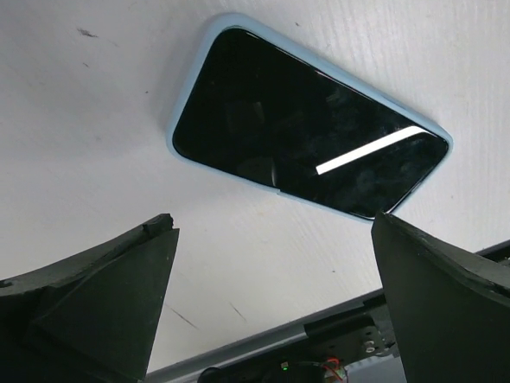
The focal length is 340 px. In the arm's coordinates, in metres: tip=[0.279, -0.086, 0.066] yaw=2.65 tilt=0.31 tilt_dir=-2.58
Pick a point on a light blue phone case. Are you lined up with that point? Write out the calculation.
Light blue phone case: at (233, 20)
Spot straight below the gripper: (265, 163)
Offset right in the image: about -0.012 m
Offset up in the image: about 0.074 m
Image right, in the arm's axes = (cos(yaw), sin(yaw)) = (cos(2.65), sin(2.65)) = (-0.882, 0.472)
Image up, in the arm's axes = (-sin(yaw), cos(yaw)) = (-0.472, -0.882)
Move = offset right * image right + offset up * image up = -0.012 * (-0.882, 0.472) + 0.074 * (-0.472, -0.882) = (-0.024, -0.071) m
Goal = tip + move = (0.279, -0.086) + (-0.024, -0.071) = (0.255, -0.157) m
Distance to move = sqrt((-0.024)^2 + (-0.071)^2) = 0.075 m
Lined up (within 0.02 m)? 0.075 >= 0.02, so no
